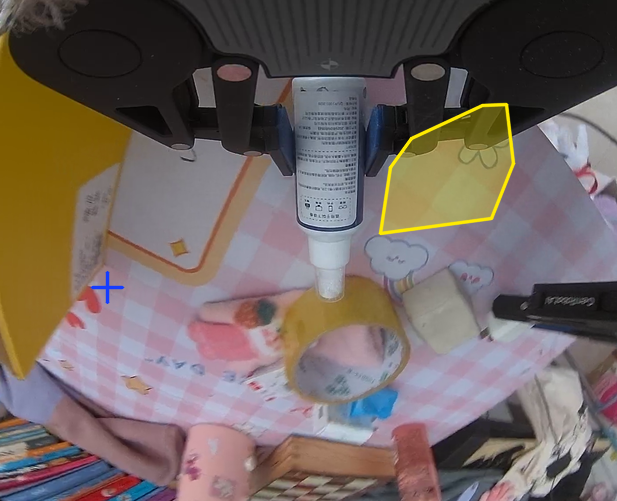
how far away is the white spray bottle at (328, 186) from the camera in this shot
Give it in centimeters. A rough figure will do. Close to 13 cm.
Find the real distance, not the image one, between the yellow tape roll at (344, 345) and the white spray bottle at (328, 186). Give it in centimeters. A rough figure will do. ~13 cm
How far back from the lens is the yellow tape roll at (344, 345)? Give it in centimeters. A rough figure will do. Maybe 22 cm.
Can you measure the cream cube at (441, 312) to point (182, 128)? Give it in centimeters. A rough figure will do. approx 19 cm
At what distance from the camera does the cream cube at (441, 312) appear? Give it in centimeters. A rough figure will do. 20 cm.
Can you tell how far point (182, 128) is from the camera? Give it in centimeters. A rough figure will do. Looks like 8 cm.
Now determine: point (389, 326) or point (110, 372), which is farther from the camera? Point (110, 372), by depth.
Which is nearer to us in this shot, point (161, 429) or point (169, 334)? Point (169, 334) sits closer.
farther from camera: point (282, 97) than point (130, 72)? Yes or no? Yes.
